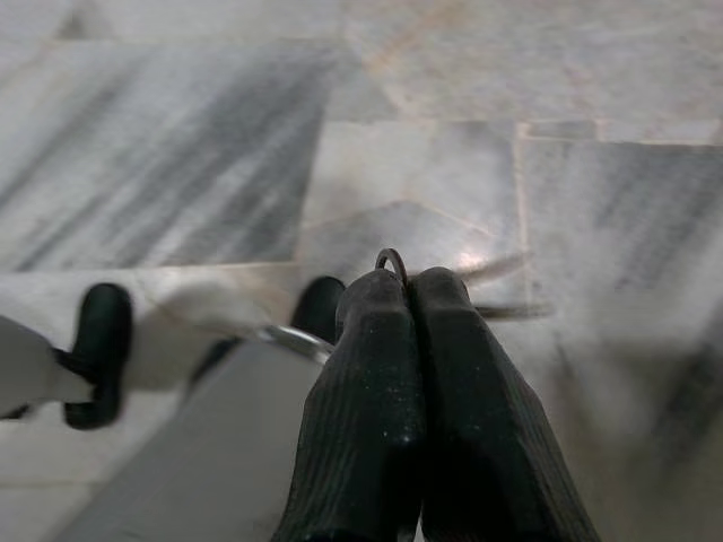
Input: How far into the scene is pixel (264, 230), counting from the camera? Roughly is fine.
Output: 25 in.
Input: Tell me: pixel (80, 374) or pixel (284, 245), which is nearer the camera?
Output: Pixel (80, 374).
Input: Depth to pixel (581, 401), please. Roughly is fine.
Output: 24 in.
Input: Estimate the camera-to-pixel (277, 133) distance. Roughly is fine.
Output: 25 in.
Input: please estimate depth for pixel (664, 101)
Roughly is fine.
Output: 25 in.
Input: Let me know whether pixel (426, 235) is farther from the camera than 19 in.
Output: Yes.
